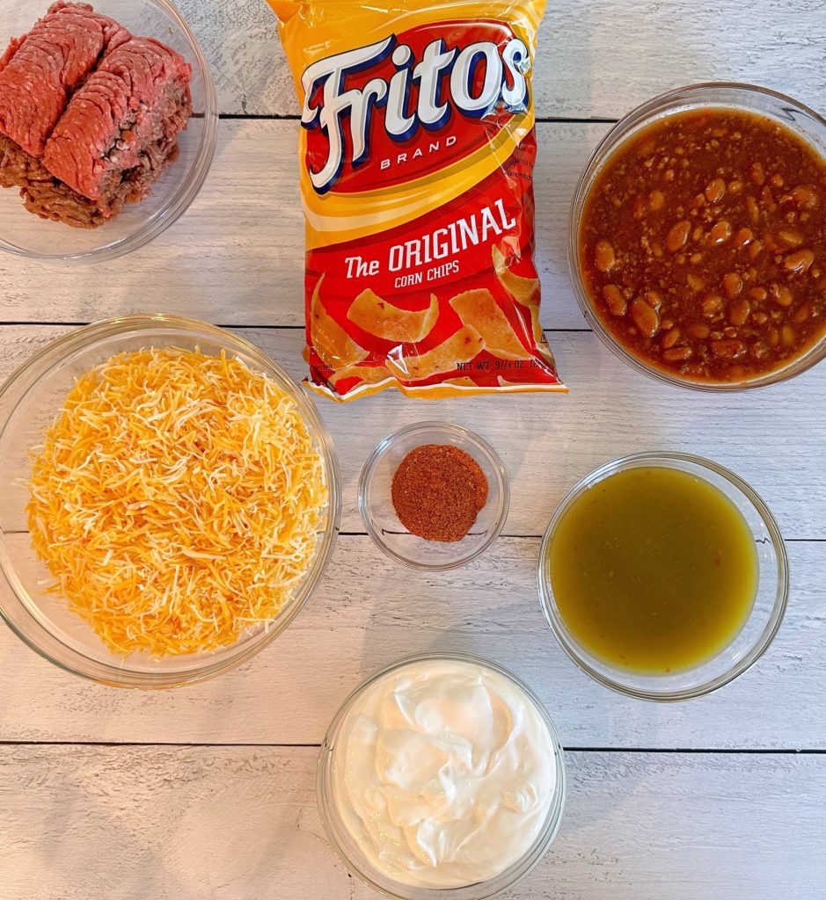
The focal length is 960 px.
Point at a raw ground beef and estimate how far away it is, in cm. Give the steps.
Location: (122, 122)
Edge pixels: (79, 192), (170, 48)
Size in the image = √((170 - 79)² + (192 - 48)²) = 170 px
True size ≈ 10.4 cm
Distance from the camera = focal length · true size / size in the image = 960 · 10.4 / 170 = 58.7 cm
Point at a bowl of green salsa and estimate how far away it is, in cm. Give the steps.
Location: (664, 575)
Edge pixels: (552, 518), (776, 633)
Size in the image = √((776 - 552)² + (633 - 518)²) = 252 px
True size ≈ 17.0 cm
Distance from the camera = focal length · true size / size in the image = 960 · 17.0 / 252 = 64.8 cm
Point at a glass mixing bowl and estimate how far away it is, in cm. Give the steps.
Location: (752, 626)
Edge pixels: (613, 688), (754, 490)
Size in the image = √((754 - 613)² + (688 - 490)²) = 243 px
True size ≈ 16.4 cm
Distance from the camera = focal length · true size / size in the image = 960 · 16.4 / 243 = 64.8 cm
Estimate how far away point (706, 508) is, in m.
0.65
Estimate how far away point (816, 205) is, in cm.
59.8
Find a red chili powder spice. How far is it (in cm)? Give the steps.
Location: (439, 492)
Edge pixels: (434, 444), (443, 540)
Size in the image = √((443 - 434)² + (540 - 444)²) = 96 px
True size ≈ 6.7 cm
Distance from the camera = focal length · true size / size in the image = 960 · 6.7 / 96 = 67.0 cm
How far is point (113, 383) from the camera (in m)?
0.60
